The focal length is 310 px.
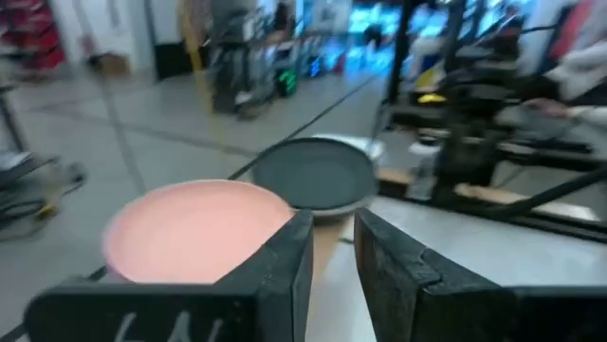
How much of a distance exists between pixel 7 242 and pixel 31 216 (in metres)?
0.286

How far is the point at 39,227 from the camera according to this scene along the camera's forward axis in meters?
1.901

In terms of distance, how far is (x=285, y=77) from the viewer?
4641 mm

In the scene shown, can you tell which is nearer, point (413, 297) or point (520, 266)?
point (413, 297)

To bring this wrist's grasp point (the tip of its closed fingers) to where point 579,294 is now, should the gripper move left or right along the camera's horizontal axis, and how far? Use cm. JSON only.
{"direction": "right", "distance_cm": 2.1}

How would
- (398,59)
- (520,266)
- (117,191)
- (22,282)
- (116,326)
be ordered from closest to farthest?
(116,326), (520,266), (398,59), (22,282), (117,191)

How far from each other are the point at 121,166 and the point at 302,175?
8.767 feet

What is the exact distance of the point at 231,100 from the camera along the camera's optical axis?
3998 millimetres

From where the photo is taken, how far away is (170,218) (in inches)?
14.64

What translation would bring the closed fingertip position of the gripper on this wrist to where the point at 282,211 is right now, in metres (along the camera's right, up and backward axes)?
(-0.040, -0.027, -0.273)

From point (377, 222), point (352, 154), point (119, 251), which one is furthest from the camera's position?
point (352, 154)

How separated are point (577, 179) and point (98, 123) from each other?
4.174 m

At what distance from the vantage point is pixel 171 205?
382 millimetres

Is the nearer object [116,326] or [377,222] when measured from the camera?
[116,326]

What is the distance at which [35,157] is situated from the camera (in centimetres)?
237.8

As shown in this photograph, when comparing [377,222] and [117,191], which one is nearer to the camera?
[377,222]

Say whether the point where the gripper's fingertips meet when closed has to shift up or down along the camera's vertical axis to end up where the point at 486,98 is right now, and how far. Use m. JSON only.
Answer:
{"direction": "up", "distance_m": 0.148}

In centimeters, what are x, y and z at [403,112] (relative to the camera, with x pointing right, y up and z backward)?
(33.8, 21.2, -106.3)

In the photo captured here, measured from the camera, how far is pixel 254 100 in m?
4.093

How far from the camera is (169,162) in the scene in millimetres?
2722

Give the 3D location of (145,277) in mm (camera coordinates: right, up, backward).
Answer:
(-156, -101, -297)

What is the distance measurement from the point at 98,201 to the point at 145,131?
139.6cm

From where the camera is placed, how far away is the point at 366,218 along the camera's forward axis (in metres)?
0.096

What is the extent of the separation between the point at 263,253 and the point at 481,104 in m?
0.577

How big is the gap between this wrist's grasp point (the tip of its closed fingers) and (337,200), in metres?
0.340

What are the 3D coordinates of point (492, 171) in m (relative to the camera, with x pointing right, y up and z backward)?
(0.615, 0.008, -1.003)

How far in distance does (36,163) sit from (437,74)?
2.896 meters
